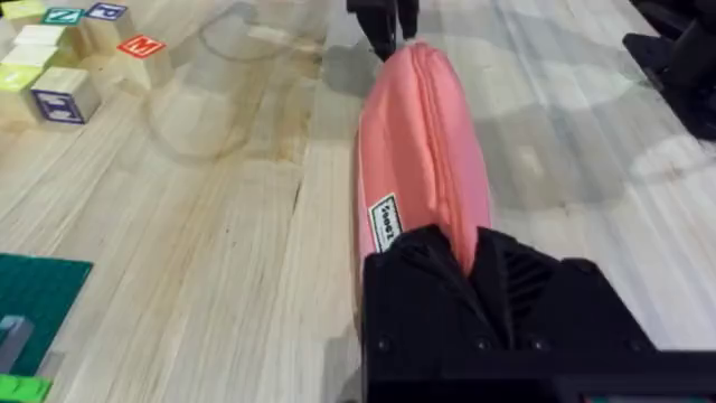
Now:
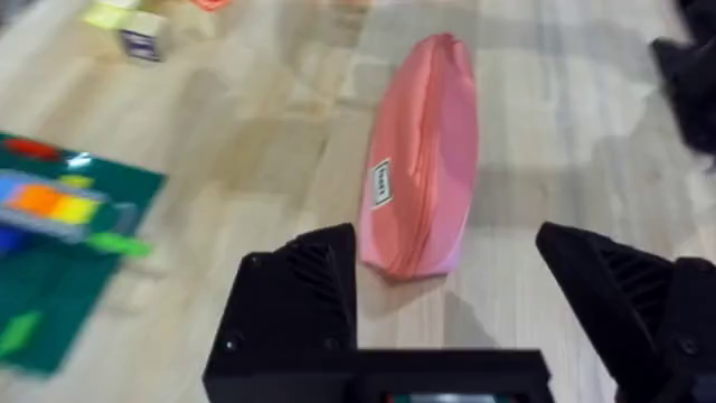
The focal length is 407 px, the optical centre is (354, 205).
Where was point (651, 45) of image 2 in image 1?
[623, 41]
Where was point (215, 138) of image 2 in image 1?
[159, 205]
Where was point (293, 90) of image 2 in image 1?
[251, 134]
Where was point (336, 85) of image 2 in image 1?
[302, 123]
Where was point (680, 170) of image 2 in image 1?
[698, 163]
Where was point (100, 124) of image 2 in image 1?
[3, 210]
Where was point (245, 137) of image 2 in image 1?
[198, 198]
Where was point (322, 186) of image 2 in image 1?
[303, 244]
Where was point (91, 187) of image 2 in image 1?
out of view
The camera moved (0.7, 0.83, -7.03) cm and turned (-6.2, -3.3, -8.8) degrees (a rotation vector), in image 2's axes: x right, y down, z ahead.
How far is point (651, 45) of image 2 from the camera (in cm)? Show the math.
Same point in image 1: (623, 41)
Lens distortion: small
Corrected for the turn = (623, 41) rotated by (6.2, 3.3, 8.8) degrees = (700, 29)
Parallax in x = 700 - 651 = 49 px
Pixels from centre = 700 - 354 = 346 px
Depth = (focal length · move right - pixels from centre · move ahead) / parallax = (407 · 0.7 - 346 · (-7.03)) / 49 = (284.9 - (-2432.38)) / 49 = 2717.28 / 49 = 55.5 cm
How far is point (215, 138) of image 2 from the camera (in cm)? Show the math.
Same point in image 1: (159, 205)
Lens distortion: small
Corrected for the turn = (159, 205) rotated by (6.2, 3.3, 8.8) degrees = (191, 134)
Parallax in x = 191 - 215 = -24 px
Pixels from centre = 191 - 354 = -163 px
Depth = (focal length · move right - pixels from centre · move ahead) / parallax = (407 · 0.7 - (-163) · (-7.03)) / (-24) = (284.9 - 1145.89) / (-24) = -860.99 / (-24) = 35.9 cm
